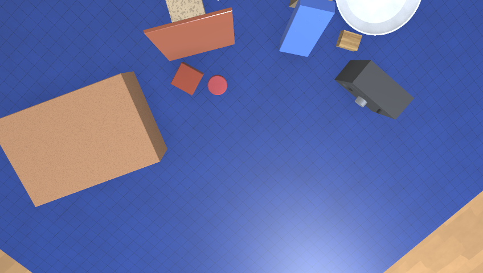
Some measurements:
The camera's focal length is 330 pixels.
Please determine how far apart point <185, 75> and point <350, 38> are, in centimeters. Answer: 27.3 cm
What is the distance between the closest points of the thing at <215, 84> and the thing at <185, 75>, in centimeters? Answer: 1.2 cm
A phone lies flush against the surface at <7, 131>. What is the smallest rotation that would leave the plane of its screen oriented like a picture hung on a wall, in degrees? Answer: 90 deg
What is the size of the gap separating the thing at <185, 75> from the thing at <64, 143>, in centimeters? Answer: 5.4 cm
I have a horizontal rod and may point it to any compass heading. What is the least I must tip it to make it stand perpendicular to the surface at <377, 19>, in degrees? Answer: 90 deg
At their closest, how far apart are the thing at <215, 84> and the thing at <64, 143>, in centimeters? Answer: 10.6 cm
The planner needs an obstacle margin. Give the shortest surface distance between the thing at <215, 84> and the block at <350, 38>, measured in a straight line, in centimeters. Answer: 19.3 cm
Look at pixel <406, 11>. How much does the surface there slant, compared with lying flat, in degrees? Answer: 24 deg
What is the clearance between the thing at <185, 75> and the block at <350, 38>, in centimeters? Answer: 22.5 cm
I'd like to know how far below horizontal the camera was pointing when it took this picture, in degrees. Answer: 76 deg
